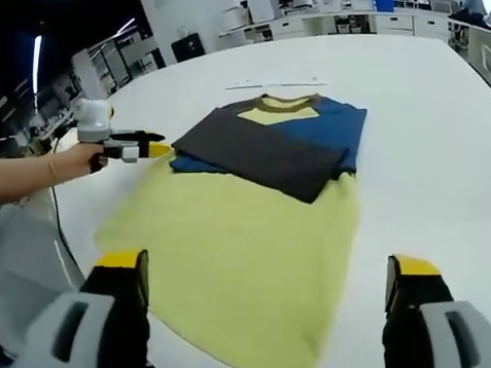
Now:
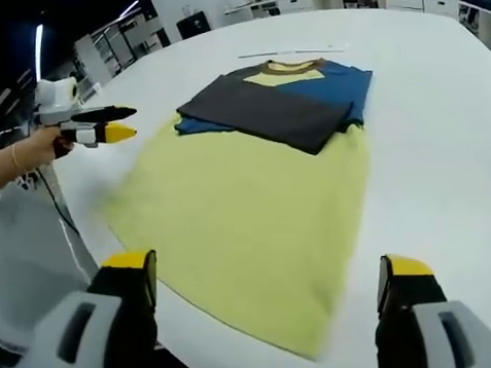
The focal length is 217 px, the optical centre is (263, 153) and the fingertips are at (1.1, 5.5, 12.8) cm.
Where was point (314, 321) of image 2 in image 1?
[299, 359]
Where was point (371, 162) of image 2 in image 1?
[360, 211]
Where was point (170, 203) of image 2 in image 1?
[164, 242]
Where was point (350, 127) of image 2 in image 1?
[343, 175]
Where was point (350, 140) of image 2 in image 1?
[342, 188]
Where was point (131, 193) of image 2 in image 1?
[126, 229]
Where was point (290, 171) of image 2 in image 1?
[284, 220]
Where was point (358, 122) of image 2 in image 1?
[351, 170]
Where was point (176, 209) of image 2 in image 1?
[170, 248]
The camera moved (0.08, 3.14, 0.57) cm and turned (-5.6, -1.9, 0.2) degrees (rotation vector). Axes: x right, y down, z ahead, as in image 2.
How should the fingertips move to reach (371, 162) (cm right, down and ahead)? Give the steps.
In image 1: (360, 211)
Lens distortion: too large to triangulate
Depth by eye ≈ 20.4 cm
Right of the camera ≈ 11.1 cm
Down from the camera ≈ 0.9 cm
From the fingertips = (right, down, depth) - fingertips = (11.1, 0.9, 20.4) - (1.1, 5.5, 12.8) = (10.0, -4.6, 7.6) cm
Between the fingers? no
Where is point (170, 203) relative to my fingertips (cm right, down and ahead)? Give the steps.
In image 1: (164, 242)
Lens distortion: too large to triangulate
Depth by eye ≈ 24.3 cm
Right of the camera ≈ -11.4 cm
Down from the camera ≈ 6.0 cm
From the fingertips = (right, down, depth) - fingertips = (-11.4, 6.0, 24.3) - (1.1, 5.5, 12.8) = (-12.5, 0.5, 11.5) cm
Between the fingers? no
